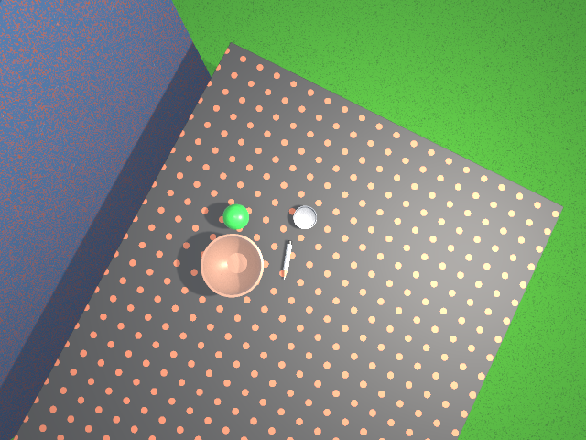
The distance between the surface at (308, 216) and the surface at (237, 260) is 18.9 cm.
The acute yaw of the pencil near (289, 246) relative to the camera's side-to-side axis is 81 deg.
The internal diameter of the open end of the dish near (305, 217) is 5.0 cm.
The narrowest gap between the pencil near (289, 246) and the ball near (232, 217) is 9.8 cm.
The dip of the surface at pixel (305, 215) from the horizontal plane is 0 deg.
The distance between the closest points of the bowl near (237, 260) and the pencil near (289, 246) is 5.5 cm.
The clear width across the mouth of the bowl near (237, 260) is 12.2 cm.
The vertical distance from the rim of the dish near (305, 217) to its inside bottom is 1.3 cm.
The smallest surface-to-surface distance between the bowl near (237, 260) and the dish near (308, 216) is 9.9 cm.
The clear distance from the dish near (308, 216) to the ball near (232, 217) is 9.9 cm.
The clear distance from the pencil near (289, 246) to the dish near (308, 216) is 3.4 cm.
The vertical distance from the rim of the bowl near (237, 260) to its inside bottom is 5.3 cm.
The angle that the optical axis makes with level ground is 86 deg.
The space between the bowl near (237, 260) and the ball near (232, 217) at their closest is 1.4 cm.
